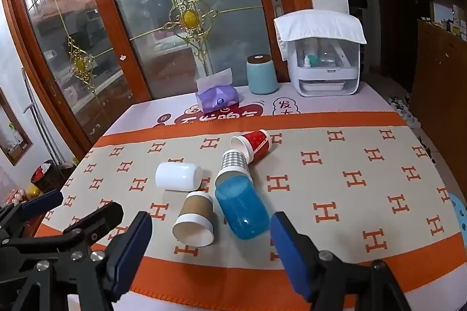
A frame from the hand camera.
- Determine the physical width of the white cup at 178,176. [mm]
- 64 mm
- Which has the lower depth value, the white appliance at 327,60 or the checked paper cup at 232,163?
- The checked paper cup
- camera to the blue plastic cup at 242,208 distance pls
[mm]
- 329 mm
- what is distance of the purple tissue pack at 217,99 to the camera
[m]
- 0.685 m
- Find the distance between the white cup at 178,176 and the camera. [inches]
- 17.0 in
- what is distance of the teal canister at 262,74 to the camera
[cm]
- 67.0 cm
